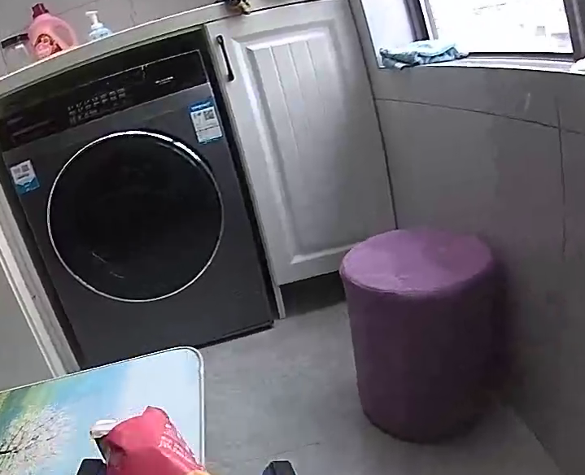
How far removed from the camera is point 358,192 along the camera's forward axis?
146.6cm

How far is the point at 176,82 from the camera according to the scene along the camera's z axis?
124.2cm

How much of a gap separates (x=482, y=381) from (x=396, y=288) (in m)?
0.296

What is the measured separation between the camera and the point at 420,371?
2.911 feet

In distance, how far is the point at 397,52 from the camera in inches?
44.33

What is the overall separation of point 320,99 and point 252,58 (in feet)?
0.703

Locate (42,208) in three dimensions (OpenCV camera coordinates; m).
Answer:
(-0.663, -0.100, 1.239)

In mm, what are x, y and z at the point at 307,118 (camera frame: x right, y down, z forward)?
(49, -332, 1372)

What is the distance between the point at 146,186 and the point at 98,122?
215 mm

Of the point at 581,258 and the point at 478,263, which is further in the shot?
the point at 478,263

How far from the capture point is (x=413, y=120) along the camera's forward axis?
119.0cm

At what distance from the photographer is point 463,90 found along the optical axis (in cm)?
92.0

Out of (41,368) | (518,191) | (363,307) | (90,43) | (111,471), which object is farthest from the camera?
(41,368)

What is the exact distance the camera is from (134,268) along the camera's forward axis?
4.384 feet

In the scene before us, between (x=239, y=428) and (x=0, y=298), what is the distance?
759 millimetres

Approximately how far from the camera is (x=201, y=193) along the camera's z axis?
132.3cm

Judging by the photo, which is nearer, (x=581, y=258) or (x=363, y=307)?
(x=581, y=258)

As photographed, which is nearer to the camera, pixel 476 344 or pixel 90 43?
pixel 476 344

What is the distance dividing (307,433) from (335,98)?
34.78 inches

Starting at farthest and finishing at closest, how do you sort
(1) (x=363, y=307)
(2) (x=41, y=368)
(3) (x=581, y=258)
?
(2) (x=41, y=368) > (1) (x=363, y=307) > (3) (x=581, y=258)

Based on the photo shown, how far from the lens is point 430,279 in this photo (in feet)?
2.844

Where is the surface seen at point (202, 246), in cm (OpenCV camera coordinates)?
(-24.6, 2.5, 136.1)

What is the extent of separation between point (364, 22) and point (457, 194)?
53.9cm
